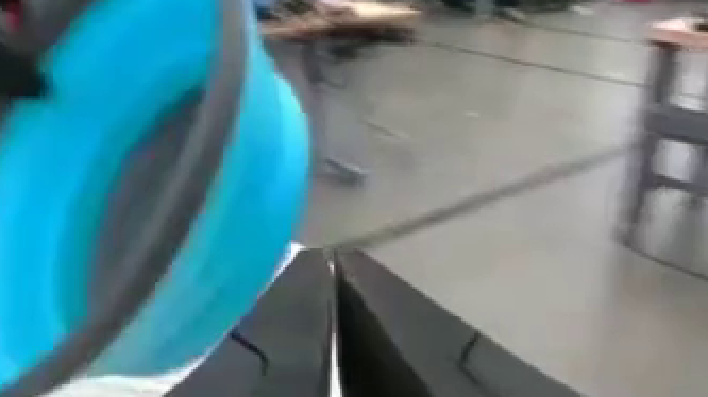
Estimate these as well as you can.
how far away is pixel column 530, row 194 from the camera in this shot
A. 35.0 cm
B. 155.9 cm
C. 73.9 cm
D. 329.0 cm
D
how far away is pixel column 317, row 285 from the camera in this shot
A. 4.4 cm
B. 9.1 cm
B
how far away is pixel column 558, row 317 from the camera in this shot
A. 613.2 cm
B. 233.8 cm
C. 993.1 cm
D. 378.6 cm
B
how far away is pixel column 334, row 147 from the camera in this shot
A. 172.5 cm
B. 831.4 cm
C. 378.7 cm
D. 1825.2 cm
C
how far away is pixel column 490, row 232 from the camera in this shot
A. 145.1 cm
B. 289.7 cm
B
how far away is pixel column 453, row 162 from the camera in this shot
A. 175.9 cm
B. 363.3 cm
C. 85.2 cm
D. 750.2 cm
B
